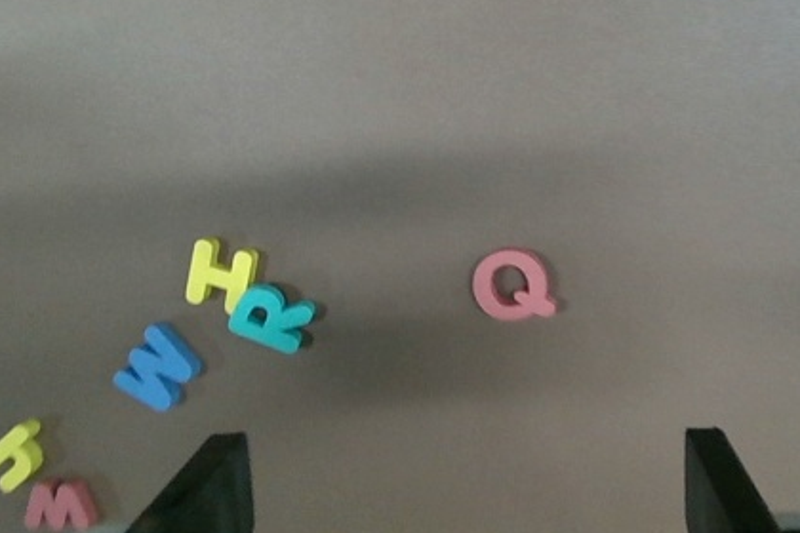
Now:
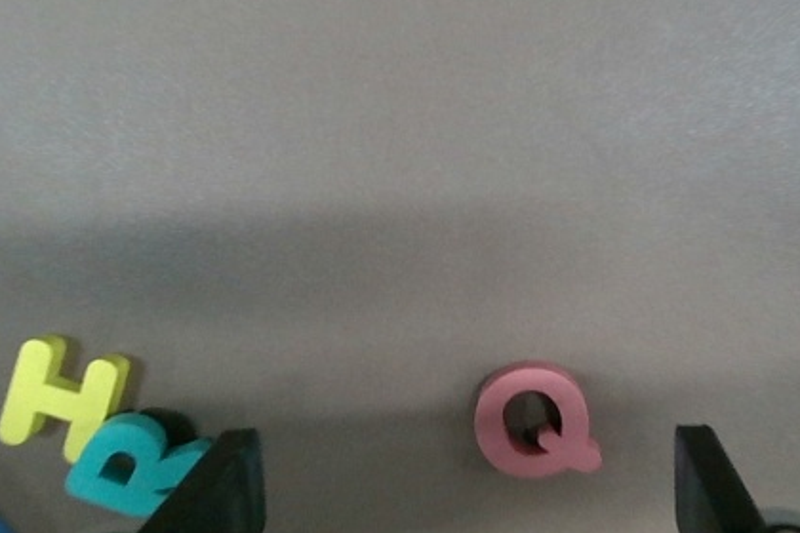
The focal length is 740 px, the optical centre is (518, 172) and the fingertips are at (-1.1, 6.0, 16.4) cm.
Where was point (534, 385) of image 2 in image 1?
[510, 261]
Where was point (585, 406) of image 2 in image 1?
[544, 274]
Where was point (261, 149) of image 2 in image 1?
[329, 114]
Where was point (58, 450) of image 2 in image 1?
[221, 306]
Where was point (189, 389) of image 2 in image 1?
[295, 268]
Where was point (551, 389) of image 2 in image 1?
[521, 263]
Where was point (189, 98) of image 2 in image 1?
[282, 82]
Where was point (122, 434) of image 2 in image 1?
[258, 296]
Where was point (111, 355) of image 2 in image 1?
[247, 248]
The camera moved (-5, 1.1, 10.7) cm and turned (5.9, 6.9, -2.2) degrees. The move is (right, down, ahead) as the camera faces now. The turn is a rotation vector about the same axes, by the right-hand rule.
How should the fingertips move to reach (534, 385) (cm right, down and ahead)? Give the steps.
In image 1: (510, 261)
Lens distortion: small
Corrected for the turn = (510, 261) rotated by (-5.9, -6.9, 2.2) degrees = (414, 339)
Disparity in x = 414 - 534 = -120 px
Pixels from centre = 414 - 518 = -104 px
Depth = (focal length * move right - pixels from centre * move ahead) / disparity = (740 * (-5) - (-104) * 10.7) / (-120) = (-3700 - (-1112.8)) / (-120) = -2587.2 / (-120) = 21.6 cm
Right of the camera = (x - centre x) * depth / focal length = (534 - 518) * 21.6 / 740 = 0.5 cm
Down from the camera = (y - centre y) * depth / focal length = (385 - 172) * 21.6 / 740 = 6.2 cm
From the fingertips = (right, down, depth) - fingertips = (0.5, 6.2, 21.6) - (-1.1, 6.0, 16.4) = (1.6, 0.2, 5.2) cm
Would closing now pinch that exact spot? no
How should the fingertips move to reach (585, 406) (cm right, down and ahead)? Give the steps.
In image 1: (544, 274)
Lens distortion: small
Corrected for the turn = (544, 274) rotated by (-5.9, -6.9, 2.2) degrees = (449, 353)
Disparity in x = 449 - 585 = -136 px
Pixels from centre = 449 - 518 = -69 px
Depth = (focal length * move right - pixels from centre * move ahead) / disparity = (740 * (-5) - (-69) * 10.7) / (-136) = (-3700 - (-738.3)) / (-136) = -2961.7 / (-136) = 21.8 cm
Right of the camera = (x - centre x) * depth / focal length = (585 - 518) * 21.8 / 740 = 2.0 cm
Down from the camera = (y - centre y) * depth / focal length = (406 - 172) * 21.8 / 740 = 6.9 cm
From the fingertips = (right, down, depth) - fingertips = (2.0, 6.9, 21.8) - (-1.1, 6.0, 16.4) = (3.1, 0.9, 5.4) cm
Would closing now pinch that exact spot? no
